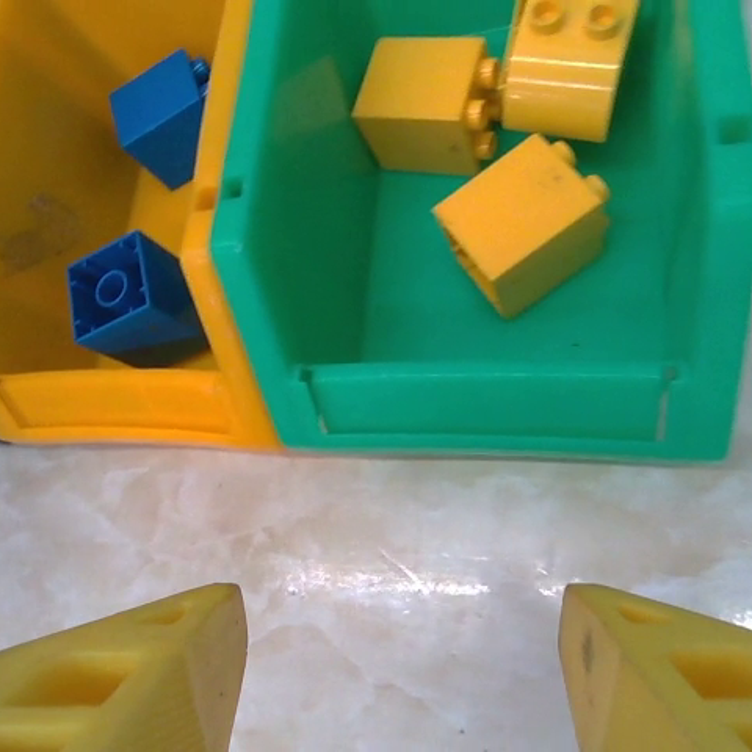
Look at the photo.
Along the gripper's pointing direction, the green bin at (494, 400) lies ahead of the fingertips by 7 cm.
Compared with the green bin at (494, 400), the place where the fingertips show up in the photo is lower.
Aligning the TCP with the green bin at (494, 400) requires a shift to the right.
